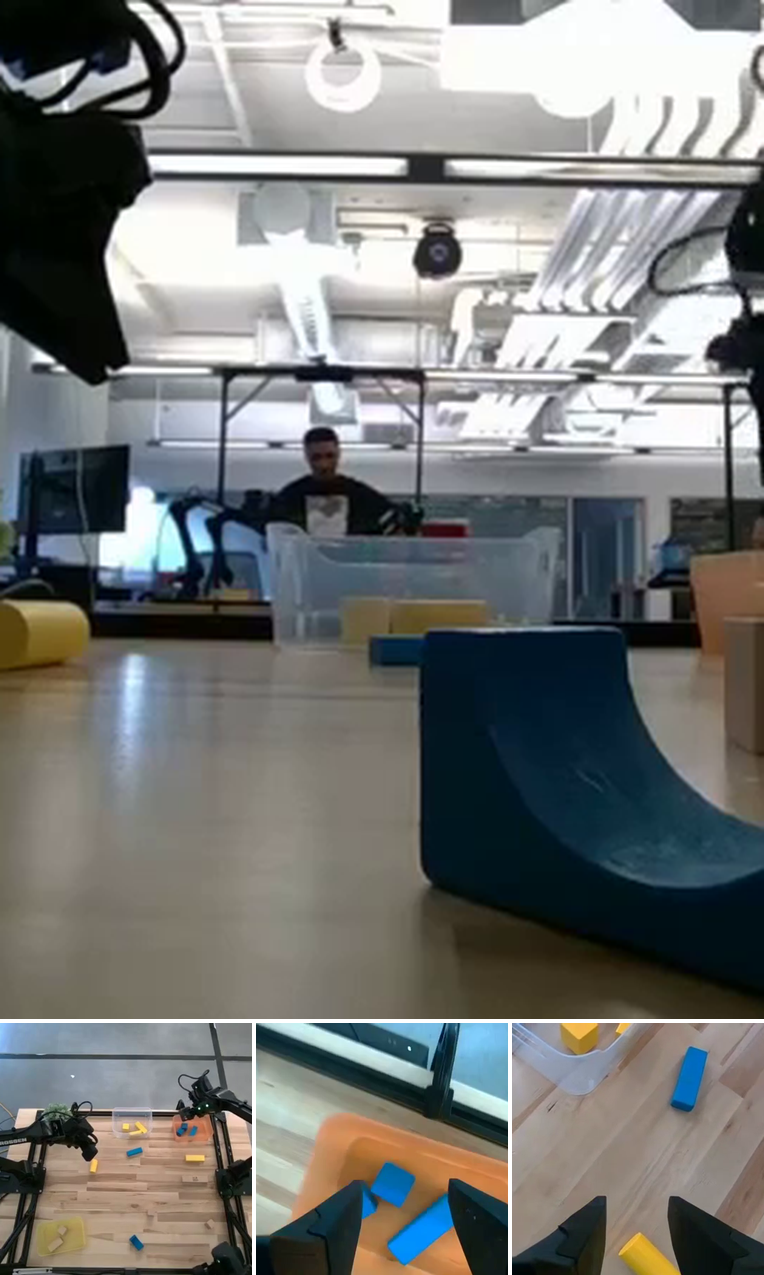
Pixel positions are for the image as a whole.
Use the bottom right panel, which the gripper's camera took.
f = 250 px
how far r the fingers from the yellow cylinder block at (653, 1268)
It measures 0.135 m.

